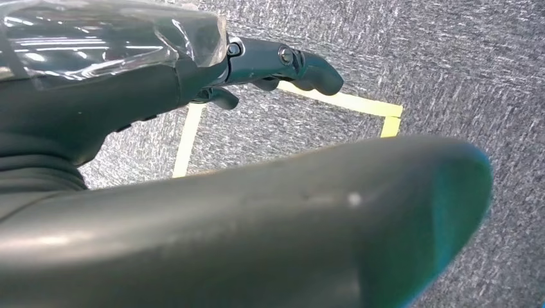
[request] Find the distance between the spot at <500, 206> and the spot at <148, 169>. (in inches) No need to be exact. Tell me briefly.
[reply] The distance of the spot at <500, 206> from the spot at <148, 169> is about 27 in.
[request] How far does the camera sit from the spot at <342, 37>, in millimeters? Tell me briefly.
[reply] The estimated depth of the spot at <342, 37> from the camera is 471 mm.
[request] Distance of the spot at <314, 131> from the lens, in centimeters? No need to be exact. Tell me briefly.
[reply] The camera is separated from the spot at <314, 131> by 50 cm.
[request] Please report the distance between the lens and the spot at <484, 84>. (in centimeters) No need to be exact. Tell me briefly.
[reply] The z-distance from the camera to the spot at <484, 84> is 40 cm.
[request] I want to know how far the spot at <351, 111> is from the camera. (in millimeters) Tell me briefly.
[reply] From the viewpoint of this photo, the spot at <351, 111> is 474 mm away.
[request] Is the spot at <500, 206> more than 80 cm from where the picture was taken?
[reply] No
